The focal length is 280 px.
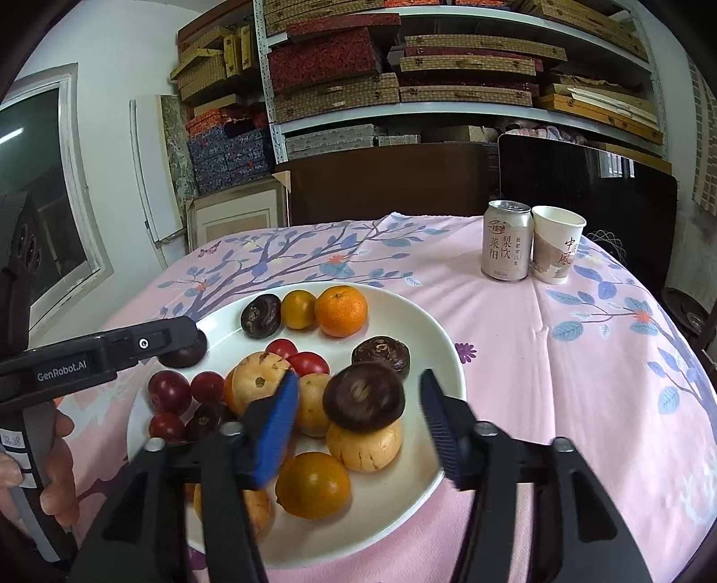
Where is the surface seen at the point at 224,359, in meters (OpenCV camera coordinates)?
(-0.129, 0.063, 0.238)

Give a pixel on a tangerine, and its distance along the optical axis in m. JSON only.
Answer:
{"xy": [341, 311], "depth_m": 0.230}

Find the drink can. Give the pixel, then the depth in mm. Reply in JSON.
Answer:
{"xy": [507, 240], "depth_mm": 281}

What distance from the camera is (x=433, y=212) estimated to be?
103.9 cm

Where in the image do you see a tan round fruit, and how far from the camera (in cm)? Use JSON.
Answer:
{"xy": [363, 447], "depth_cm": 12.5}

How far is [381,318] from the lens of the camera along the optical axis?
0.801 ft

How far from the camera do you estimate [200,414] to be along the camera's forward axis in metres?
0.156

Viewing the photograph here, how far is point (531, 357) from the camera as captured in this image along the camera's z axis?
19.6 centimetres

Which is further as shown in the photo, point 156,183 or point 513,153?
point 156,183

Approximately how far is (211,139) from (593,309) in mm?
1665

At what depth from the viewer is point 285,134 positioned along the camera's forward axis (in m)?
1.087

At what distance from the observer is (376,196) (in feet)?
3.519

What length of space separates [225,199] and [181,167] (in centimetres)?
42.5

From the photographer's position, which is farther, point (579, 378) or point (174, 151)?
point (174, 151)

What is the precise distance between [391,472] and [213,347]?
0.675ft

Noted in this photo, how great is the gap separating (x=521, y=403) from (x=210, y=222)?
1.455 metres

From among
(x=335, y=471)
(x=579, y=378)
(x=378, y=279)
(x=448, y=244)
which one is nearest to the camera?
(x=335, y=471)

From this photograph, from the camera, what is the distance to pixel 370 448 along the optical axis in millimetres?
125

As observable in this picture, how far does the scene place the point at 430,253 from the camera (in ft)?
1.287

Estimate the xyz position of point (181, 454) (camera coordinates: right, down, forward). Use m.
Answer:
(-0.053, 0.048, 0.059)

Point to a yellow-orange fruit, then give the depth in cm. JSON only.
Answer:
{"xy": [312, 485], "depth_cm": 10.4}
